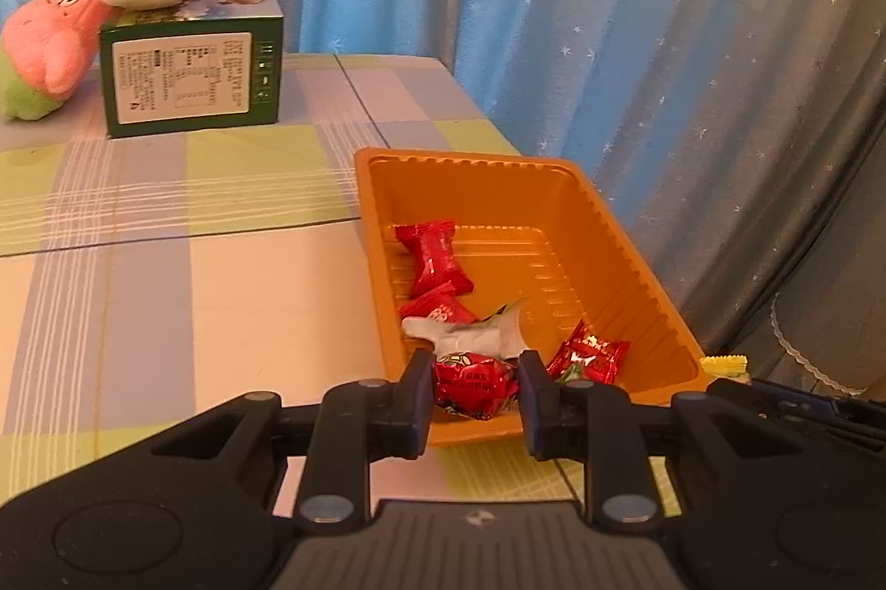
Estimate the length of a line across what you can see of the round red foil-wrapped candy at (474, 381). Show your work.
Actual size ≈ 1.8 cm
Edges: (467, 418), (480, 355)
Apparent size = sqrt((480 - 467)^2 + (418 - 355)^2) = 64 px
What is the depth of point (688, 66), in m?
0.95
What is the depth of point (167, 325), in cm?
32.0
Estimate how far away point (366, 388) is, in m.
0.10
